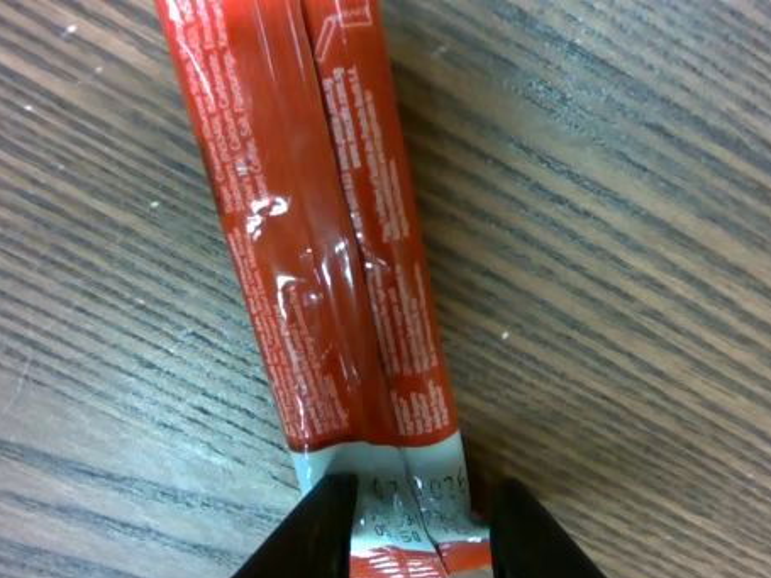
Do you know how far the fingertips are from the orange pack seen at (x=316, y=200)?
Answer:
5.4 cm
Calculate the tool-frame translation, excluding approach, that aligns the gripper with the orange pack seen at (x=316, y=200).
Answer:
1.6 cm to the left, then 5.1 cm up
